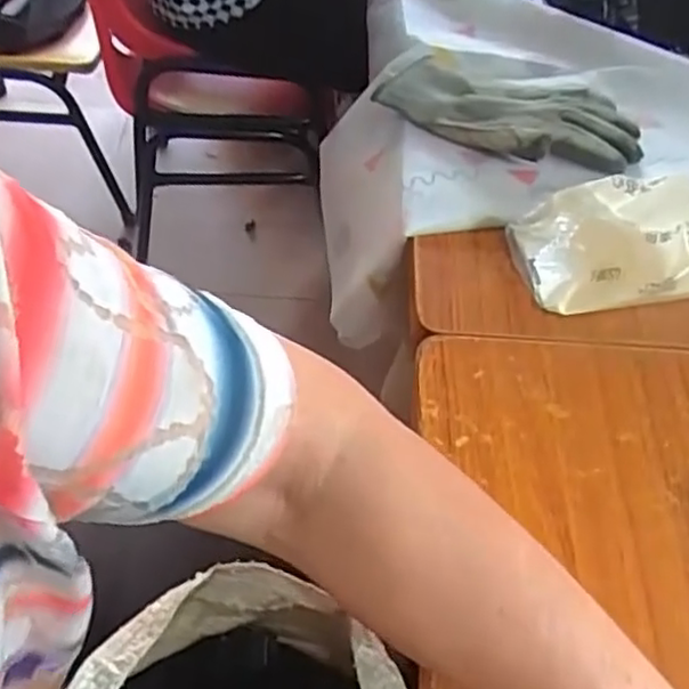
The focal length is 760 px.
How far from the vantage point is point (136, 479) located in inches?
9.85

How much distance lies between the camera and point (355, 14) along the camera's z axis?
99.3 centimetres

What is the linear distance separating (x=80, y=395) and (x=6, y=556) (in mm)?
102

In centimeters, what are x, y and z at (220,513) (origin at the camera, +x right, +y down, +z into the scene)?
(-5.0, 6.8, 30.8)

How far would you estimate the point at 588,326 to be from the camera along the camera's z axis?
0.531 metres

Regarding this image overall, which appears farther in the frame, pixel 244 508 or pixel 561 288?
pixel 561 288

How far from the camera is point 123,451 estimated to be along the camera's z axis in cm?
23.9

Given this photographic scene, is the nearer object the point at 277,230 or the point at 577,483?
the point at 577,483

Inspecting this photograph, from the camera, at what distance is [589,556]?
0.432 m

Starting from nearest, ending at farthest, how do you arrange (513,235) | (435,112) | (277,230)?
1. (513,235)
2. (435,112)
3. (277,230)

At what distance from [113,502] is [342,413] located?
0.093 m

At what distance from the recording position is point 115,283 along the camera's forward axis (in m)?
0.242

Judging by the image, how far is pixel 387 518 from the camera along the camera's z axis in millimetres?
298

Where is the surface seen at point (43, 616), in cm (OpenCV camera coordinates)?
(-12.6, 11.4, 32.2)

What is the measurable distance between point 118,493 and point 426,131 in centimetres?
47.6

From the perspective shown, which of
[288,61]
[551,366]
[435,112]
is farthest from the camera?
[288,61]

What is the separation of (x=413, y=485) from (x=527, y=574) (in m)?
0.060

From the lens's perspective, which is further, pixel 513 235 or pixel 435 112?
pixel 435 112

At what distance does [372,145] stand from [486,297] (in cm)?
19.4

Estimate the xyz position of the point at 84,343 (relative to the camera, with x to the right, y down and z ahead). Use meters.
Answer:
(-0.078, 0.000, 0.230)

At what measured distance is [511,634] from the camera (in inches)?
11.66

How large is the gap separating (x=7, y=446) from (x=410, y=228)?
1.348 ft

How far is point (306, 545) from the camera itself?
1.038 ft
